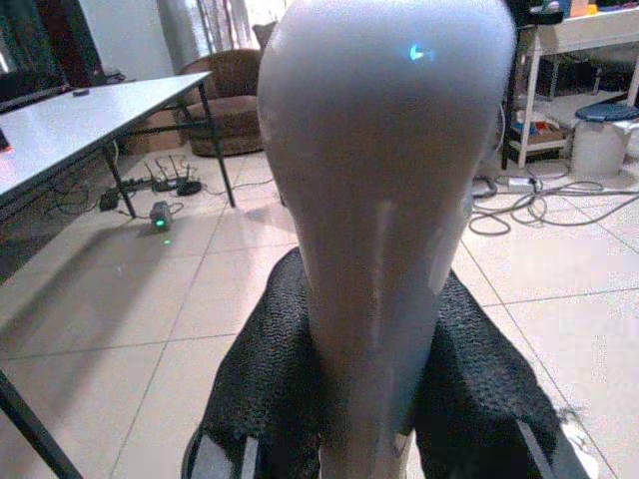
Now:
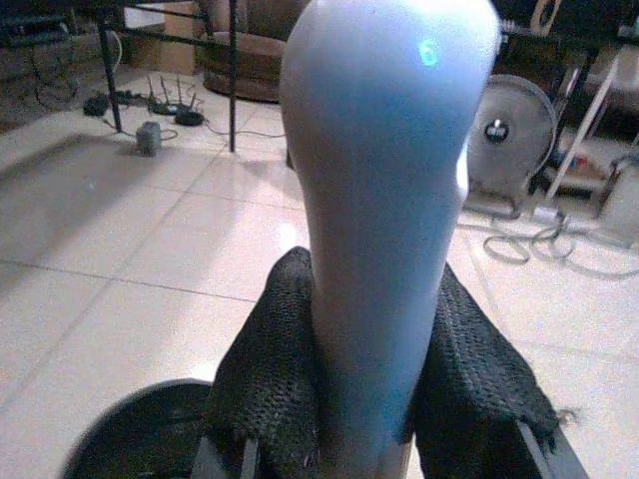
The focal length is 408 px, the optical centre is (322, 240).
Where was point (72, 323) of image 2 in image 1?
[146, 385]
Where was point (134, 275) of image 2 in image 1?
[183, 334]
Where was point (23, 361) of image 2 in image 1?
[119, 423]
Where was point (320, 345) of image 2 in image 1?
on the gripper
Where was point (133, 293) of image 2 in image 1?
[186, 349]
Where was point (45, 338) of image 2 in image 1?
[129, 401]
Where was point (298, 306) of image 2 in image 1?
on the gripper
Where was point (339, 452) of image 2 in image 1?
on the gripper
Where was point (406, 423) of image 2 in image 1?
on the gripper
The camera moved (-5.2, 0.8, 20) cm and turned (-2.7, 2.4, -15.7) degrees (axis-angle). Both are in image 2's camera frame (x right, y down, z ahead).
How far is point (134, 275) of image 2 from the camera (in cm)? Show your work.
Match in image 1: (183, 334)
Lens distortion: small
With the camera's turn undone = (183, 334) rotated by (2.7, -2.4, 15.7) degrees = (147, 272)
Shift in x = 147 - 134 = 13 px
Pixels from centre = 147 - 322 = -175 px
Depth = (focal length × move right - pixels from centre × move ahead) / shift = (408 × (-5.2) - (-175) × 20) / 13 = (-2121.6 - (-3500)) / 13 = 1378.4 / 13 = 106.0 cm
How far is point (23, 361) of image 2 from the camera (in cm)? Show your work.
Match in image 1: (119, 423)
Lens distortion: small
With the camera's turn undone = (119, 423) rotated by (2.7, -2.4, 15.7) degrees = (61, 341)
Shift in x = 61 - 23 = 38 px
Pixels from centre = 61 - 322 = -261 px
Depth = (focal length × move right - pixels from centre × move ahead) / shift = (408 × (-5.2) - (-261) × 20) / 38 = (-2121.6 - (-5220)) / 38 = 3098.4 / 38 = 81.5 cm
